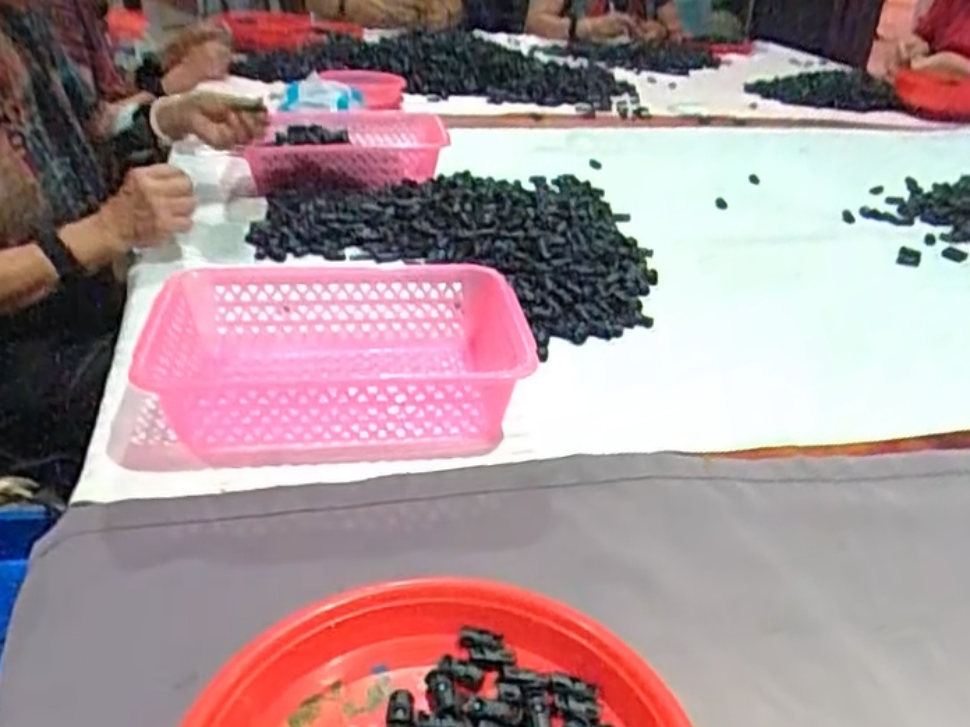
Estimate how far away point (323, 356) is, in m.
0.707
